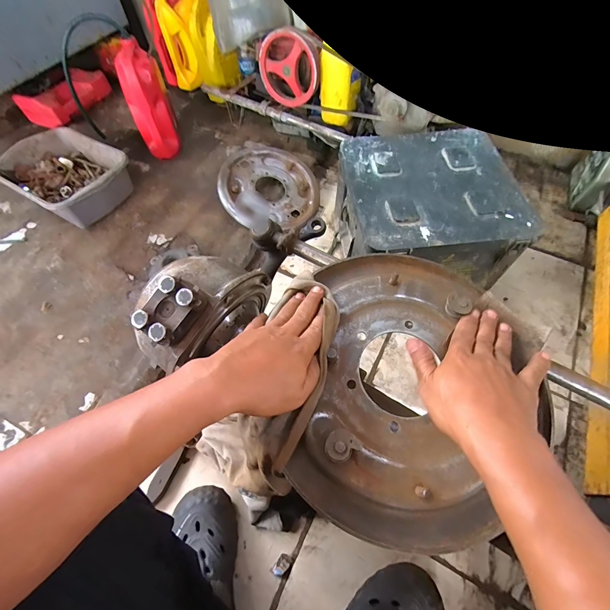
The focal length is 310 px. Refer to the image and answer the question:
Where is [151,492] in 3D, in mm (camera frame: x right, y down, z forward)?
(-282, 345, 571)

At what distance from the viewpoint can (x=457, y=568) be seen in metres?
0.531

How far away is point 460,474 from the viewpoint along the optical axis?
0.286 metres

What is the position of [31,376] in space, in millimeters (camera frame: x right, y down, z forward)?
(-601, 157, 682)

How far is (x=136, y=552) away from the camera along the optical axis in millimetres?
271

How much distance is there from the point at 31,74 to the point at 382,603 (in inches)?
58.99

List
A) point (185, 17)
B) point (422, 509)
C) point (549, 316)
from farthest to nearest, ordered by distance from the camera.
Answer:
1. point (185, 17)
2. point (549, 316)
3. point (422, 509)

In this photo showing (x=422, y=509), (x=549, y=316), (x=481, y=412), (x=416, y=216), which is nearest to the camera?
(x=481, y=412)

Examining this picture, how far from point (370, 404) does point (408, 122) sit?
0.830m

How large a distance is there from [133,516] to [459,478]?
0.297m

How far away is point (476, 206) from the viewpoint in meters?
0.643

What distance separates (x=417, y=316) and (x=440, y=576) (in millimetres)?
486

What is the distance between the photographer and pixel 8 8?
762 millimetres

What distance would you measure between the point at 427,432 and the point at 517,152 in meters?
1.103

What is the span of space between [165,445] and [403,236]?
54.5 cm

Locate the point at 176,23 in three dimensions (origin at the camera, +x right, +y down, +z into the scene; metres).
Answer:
(-0.389, -0.854, 0.940)

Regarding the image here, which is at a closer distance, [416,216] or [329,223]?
[416,216]

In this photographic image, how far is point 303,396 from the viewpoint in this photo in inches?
11.19

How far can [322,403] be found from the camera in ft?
1.039

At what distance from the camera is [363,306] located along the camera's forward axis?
14.38 inches

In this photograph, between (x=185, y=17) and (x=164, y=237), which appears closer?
(x=164, y=237)

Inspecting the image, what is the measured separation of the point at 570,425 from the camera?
64.7 centimetres

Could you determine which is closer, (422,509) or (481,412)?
(481,412)
